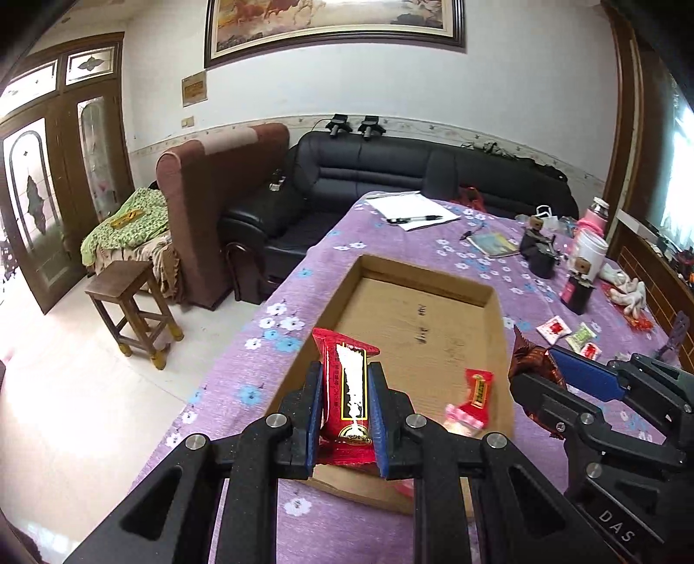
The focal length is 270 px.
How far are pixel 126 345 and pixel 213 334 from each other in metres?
0.538

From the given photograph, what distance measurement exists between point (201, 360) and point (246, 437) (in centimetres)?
129.9

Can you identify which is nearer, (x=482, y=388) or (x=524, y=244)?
(x=482, y=388)

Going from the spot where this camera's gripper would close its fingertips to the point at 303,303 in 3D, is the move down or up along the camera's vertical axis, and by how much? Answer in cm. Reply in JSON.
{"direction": "up", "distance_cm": 2.9}

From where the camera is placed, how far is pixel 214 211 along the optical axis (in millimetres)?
1165

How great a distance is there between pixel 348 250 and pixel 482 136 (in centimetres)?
152.1

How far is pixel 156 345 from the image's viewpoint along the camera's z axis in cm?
118.6

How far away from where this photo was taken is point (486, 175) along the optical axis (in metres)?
1.233

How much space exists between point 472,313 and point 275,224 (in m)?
1.091

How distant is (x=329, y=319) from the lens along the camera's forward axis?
0.993ft

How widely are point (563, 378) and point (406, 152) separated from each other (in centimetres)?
150.4

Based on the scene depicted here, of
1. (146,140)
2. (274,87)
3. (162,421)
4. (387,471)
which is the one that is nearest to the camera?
(387,471)

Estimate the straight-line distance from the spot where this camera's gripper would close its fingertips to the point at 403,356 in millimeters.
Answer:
170

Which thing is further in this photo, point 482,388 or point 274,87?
point 274,87

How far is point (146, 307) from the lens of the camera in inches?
53.54

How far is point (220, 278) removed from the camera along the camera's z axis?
1377 mm

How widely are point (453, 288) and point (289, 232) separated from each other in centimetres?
107.9

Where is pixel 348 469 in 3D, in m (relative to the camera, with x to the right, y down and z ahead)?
(0.005, 0.141, 0.189)

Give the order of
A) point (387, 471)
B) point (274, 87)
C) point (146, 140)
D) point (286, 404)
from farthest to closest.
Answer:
point (146, 140), point (274, 87), point (286, 404), point (387, 471)

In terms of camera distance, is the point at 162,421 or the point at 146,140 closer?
the point at 162,421

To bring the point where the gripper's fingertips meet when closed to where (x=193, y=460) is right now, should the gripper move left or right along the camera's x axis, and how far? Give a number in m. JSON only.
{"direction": "left", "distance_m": 0.041}

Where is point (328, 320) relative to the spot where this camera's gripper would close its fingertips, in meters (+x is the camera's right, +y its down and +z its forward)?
(-0.016, -0.011, 0.169)

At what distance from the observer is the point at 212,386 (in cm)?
24.1

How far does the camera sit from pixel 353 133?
4.639 feet

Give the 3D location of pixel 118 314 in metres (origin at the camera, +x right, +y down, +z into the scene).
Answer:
(-1.499, 0.105, 1.309)

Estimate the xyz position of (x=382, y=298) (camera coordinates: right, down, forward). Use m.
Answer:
(0.054, -0.001, 0.361)

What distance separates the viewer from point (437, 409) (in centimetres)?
23.3
